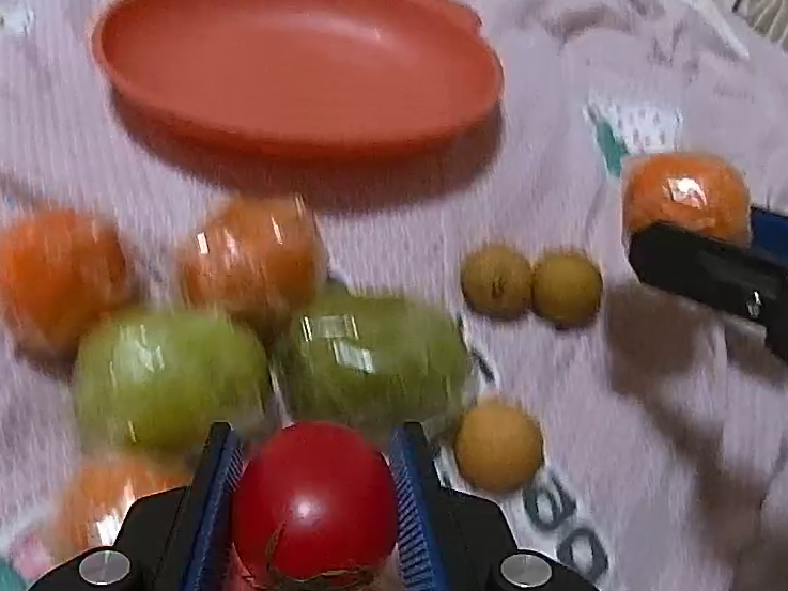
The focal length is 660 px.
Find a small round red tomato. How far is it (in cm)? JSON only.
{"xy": [314, 500], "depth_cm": 10.1}
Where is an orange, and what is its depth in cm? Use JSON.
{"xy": [59, 264], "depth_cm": 15.3}
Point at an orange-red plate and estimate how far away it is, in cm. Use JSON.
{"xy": [291, 61], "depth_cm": 26.2}
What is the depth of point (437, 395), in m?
0.166
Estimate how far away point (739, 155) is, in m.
0.305
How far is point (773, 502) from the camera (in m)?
0.195
